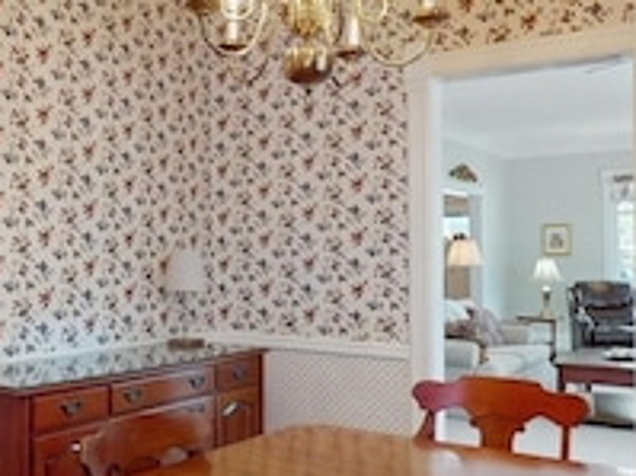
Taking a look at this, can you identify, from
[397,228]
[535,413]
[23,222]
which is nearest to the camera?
[535,413]

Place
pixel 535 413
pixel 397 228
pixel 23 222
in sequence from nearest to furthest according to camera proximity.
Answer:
pixel 535 413, pixel 23 222, pixel 397 228

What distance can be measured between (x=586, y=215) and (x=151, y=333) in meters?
7.73

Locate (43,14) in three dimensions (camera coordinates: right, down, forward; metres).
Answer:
(-1.15, -0.92, 3.18)

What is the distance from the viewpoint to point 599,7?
3.37 m

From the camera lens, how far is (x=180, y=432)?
202 centimetres

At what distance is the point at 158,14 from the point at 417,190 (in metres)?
1.49

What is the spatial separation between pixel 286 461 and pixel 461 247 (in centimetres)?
735

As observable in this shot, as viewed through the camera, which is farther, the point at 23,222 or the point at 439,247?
the point at 439,247

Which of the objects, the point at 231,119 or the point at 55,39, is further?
the point at 231,119

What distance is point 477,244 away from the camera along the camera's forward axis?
993cm

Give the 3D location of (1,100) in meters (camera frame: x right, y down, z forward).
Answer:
(-1.25, -0.53, 2.97)

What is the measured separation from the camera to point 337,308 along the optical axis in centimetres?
376

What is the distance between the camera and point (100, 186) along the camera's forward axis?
346 cm

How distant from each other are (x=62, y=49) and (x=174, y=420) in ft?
6.30

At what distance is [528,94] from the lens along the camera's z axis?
7057mm

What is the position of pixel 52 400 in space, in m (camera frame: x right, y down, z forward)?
(-0.90, 0.55, 2.54)

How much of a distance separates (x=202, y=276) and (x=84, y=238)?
653 mm

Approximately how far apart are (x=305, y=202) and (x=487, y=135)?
5.75 m

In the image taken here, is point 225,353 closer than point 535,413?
No

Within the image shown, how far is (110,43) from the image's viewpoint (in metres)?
3.54

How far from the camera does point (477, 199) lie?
10.1 metres

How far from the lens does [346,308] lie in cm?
374
